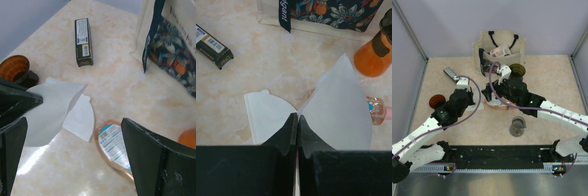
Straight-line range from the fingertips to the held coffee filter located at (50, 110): 8.1 cm.
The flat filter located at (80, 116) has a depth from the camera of 44.3 cm.
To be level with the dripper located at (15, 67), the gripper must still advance 32.2 cm.
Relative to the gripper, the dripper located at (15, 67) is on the left.
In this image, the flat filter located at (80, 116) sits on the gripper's right.
